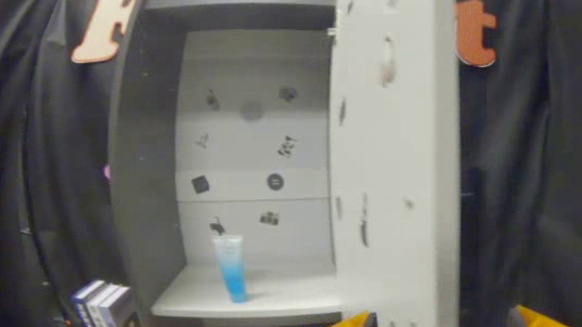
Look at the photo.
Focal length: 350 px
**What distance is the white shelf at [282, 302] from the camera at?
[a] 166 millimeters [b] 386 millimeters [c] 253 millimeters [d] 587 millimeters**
d

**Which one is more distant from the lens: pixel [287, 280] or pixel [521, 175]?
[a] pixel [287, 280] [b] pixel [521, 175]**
b

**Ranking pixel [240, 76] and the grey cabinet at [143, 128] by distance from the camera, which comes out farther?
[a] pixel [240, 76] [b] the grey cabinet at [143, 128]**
a

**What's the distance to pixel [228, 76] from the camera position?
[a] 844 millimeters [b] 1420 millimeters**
a

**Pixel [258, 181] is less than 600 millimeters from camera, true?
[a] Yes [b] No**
b

